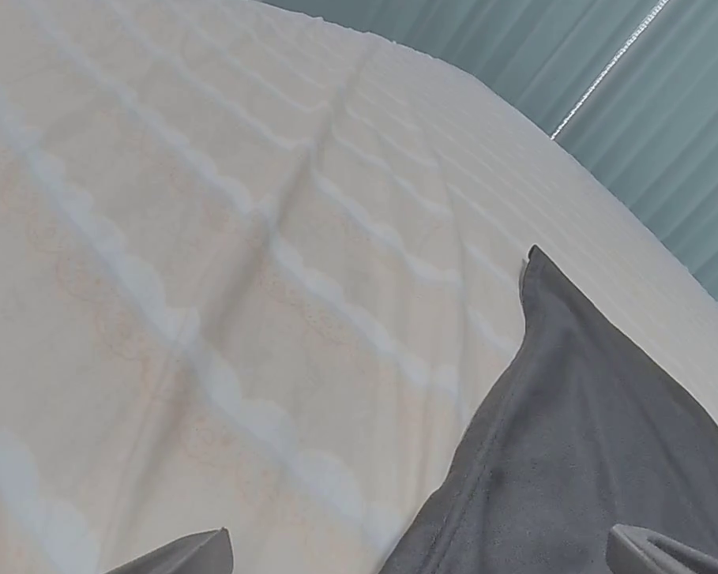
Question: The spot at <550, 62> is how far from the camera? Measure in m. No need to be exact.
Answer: 1.36 m

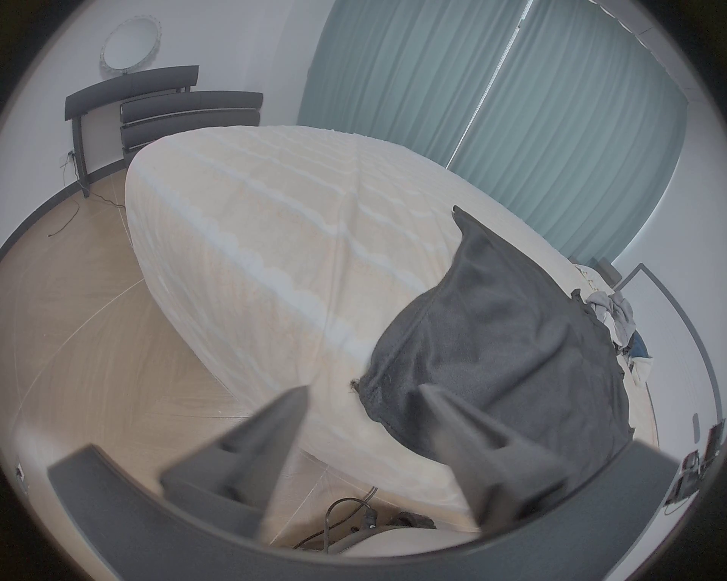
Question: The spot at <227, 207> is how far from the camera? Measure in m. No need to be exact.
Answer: 0.15 m

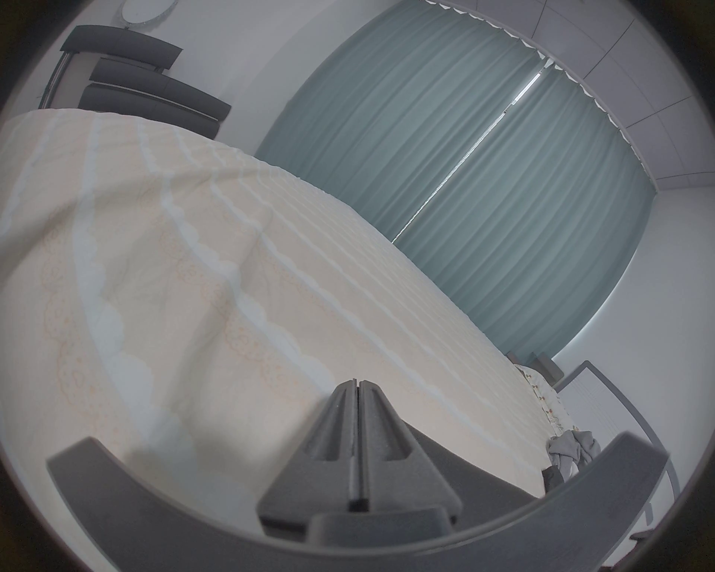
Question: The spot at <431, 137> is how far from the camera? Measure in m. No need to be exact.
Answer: 1.12 m

